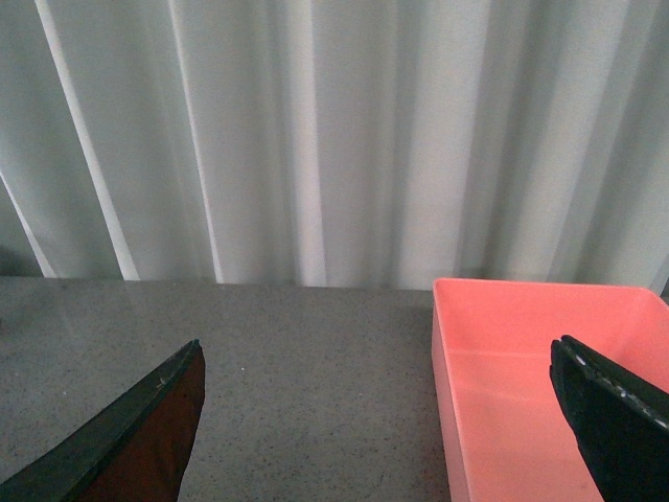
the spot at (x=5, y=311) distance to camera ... 24.0 in
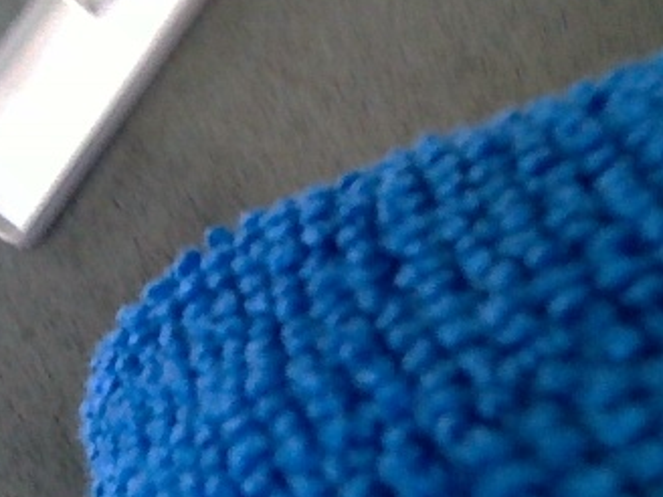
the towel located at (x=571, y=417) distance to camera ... 2.2 in
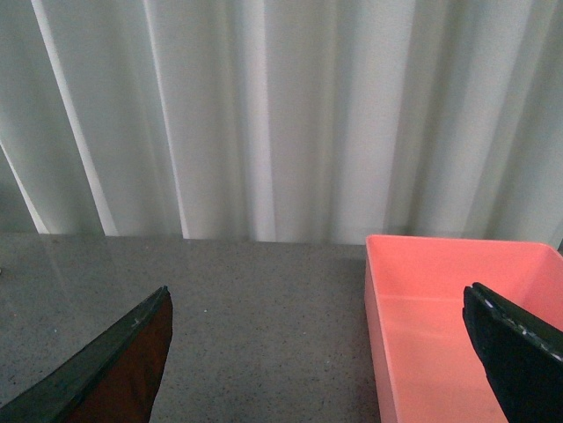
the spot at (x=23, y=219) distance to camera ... 27.1 in
